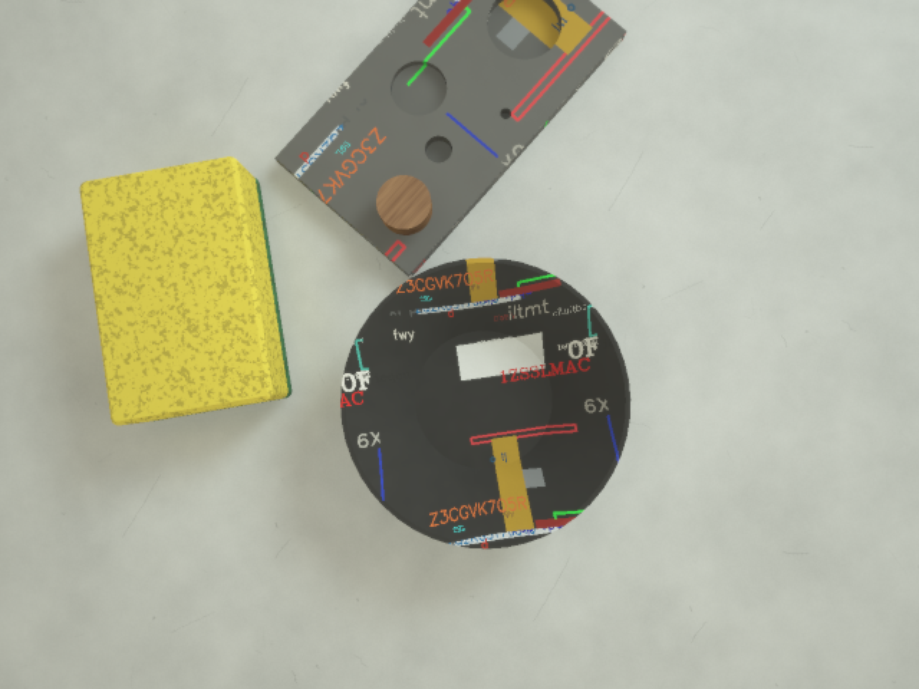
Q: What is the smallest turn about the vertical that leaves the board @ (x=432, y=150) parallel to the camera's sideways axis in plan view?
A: approx. 49°
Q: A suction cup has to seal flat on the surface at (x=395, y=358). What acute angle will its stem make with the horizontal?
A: approx. 48°
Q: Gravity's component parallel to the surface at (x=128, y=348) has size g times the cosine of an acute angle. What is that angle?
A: approx. 90°
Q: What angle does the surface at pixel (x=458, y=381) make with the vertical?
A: approx. 90°
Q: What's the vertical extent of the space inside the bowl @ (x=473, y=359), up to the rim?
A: approx. 3 cm
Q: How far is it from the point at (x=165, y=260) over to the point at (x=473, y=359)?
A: approx. 15 cm
